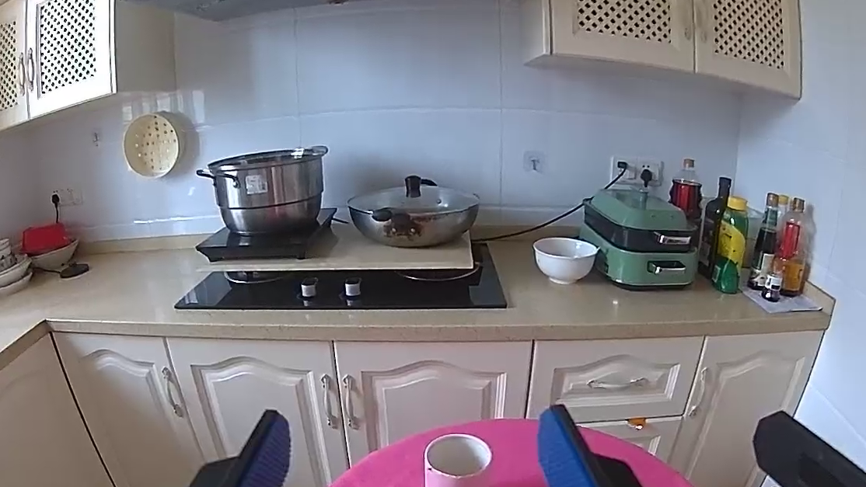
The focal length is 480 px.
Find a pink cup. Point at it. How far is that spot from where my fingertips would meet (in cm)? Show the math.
Where the fingertips would meet: pixel (410, 420), depth ≈ 13.1 cm
Pink cup: pixel (459, 483), depth ≈ 52.0 cm
Forward = object depth − fingertip depth = 52.0 − 13.1 = 38.9 cm
Right of the fingertips ≈ 5.5 cm
Down from the fingertips ≈ 18.2 cm
Total distance = √(forward² + right² + down²) = √(38.9² + 5.5² + 18.2²) = 43.3 cm
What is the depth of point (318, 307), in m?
1.019
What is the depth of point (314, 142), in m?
1.366
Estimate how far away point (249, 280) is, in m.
1.157
